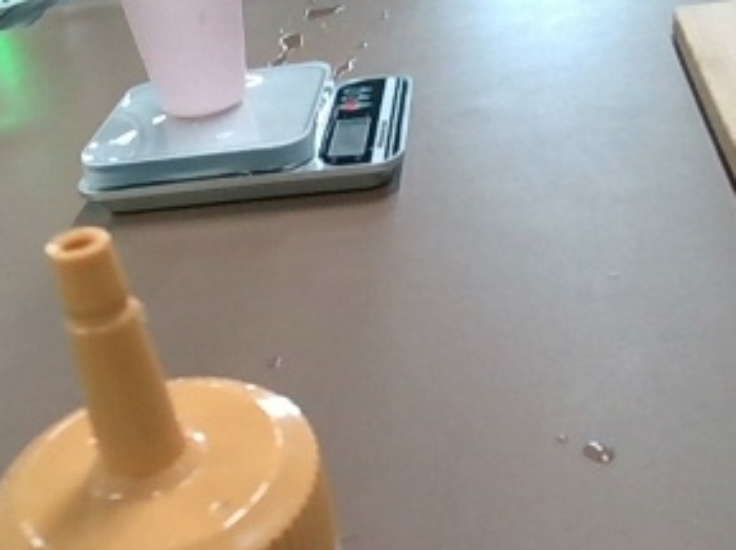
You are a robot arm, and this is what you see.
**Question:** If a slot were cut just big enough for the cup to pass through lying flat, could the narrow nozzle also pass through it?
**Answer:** yes

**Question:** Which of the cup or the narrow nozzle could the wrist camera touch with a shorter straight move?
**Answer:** the narrow nozzle

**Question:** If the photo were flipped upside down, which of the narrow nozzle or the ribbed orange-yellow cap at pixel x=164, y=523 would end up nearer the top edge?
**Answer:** the ribbed orange-yellow cap

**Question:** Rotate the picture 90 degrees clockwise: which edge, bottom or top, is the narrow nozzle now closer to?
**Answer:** top

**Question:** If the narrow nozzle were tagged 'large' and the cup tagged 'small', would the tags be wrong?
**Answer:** yes

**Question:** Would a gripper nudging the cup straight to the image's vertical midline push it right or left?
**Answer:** right

